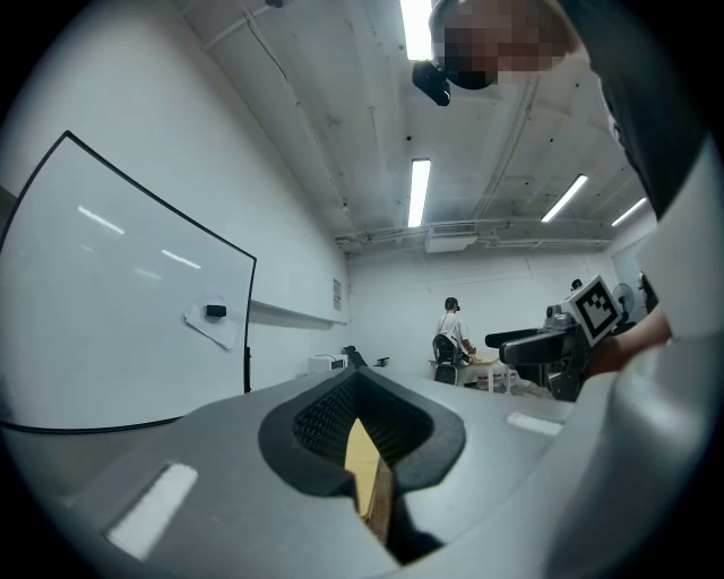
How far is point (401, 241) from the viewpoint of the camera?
4031 mm

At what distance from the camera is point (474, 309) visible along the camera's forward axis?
326.9cm

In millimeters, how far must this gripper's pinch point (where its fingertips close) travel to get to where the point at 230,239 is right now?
1360

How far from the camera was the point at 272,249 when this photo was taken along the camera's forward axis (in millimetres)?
1492

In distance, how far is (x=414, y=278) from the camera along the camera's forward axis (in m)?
3.805

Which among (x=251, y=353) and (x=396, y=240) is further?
(x=396, y=240)

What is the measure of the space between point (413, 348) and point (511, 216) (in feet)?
11.843

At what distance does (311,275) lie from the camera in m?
2.273

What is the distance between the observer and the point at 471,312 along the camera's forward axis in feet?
10.729

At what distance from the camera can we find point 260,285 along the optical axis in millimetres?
1294

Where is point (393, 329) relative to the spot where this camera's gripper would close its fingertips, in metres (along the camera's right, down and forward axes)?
(0.660, 0.839, 3.443)

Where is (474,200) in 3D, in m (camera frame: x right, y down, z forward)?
(2.276, -1.769, 2.862)

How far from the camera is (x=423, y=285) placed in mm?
3702

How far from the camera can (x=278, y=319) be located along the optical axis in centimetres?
168.3

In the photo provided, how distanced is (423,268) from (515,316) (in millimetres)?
2353

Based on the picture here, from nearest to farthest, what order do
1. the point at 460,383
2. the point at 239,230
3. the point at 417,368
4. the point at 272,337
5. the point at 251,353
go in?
1. the point at 239,230
2. the point at 251,353
3. the point at 272,337
4. the point at 460,383
5. the point at 417,368

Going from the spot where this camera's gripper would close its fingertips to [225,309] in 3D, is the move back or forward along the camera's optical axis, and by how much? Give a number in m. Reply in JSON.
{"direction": "forward", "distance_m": 0.635}

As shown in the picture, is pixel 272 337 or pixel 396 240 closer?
pixel 272 337

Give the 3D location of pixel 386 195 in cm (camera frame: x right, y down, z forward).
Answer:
(43.2, -164.8, 278.2)

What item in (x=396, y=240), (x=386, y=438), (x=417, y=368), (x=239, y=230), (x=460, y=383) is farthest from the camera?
(x=396, y=240)

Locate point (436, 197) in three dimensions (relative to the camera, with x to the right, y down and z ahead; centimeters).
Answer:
(139.6, -171.1, 284.3)

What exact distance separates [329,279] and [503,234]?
3962 mm

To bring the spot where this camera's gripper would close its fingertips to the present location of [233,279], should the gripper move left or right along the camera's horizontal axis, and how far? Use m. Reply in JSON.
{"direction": "left", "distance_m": 0.751}

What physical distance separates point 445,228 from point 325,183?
2.481 meters

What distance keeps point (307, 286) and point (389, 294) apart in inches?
85.65

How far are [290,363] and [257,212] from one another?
1.581 metres

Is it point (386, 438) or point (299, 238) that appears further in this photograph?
point (299, 238)
